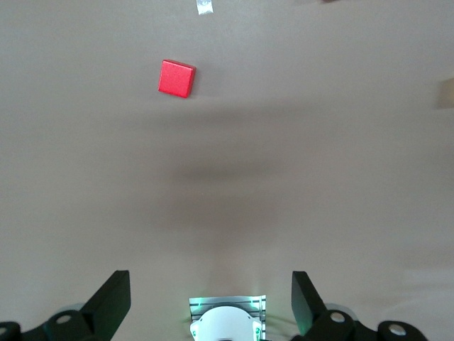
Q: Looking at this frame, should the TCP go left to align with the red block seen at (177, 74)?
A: yes
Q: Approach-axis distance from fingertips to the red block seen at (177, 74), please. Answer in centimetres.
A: 29.2 cm
